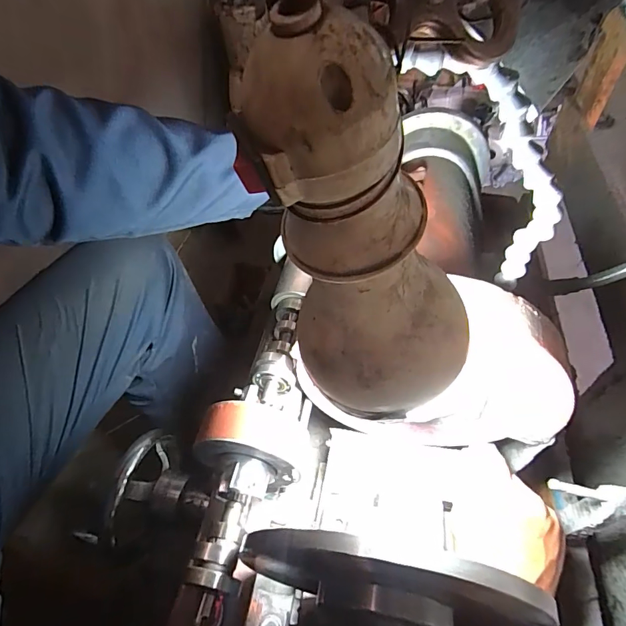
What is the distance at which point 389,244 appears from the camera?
0.372 ft

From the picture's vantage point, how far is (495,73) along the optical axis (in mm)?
209

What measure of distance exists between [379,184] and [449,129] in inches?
19.04

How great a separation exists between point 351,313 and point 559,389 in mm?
224

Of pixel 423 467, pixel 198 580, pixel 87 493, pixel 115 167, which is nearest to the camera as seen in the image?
pixel 198 580

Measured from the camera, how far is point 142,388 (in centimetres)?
60.2

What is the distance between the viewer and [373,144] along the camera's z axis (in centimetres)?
8.6

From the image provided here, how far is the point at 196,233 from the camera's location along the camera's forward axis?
5.136ft

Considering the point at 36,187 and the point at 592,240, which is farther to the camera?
the point at 592,240

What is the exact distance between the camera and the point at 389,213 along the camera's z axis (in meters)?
0.108

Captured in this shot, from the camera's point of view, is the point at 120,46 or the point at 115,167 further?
the point at 120,46

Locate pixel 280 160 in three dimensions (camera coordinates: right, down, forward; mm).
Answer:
(-7, -31, 86)

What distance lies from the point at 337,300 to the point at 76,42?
160.9 cm

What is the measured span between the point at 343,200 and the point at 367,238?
0.016m

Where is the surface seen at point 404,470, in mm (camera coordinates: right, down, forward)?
(84, 145, 385)

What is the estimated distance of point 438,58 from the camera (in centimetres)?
20.9

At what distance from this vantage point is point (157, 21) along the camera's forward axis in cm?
147.0

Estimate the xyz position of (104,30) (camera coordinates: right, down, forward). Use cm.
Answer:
(-69.2, -93.7, 139.1)

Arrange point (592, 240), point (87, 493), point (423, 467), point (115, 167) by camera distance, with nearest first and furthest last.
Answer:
point (115, 167)
point (423, 467)
point (592, 240)
point (87, 493)

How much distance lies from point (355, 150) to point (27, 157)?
0.316 m

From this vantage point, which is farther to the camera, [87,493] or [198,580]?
[87,493]

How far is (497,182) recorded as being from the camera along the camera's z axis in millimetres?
529

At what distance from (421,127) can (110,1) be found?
1346 millimetres
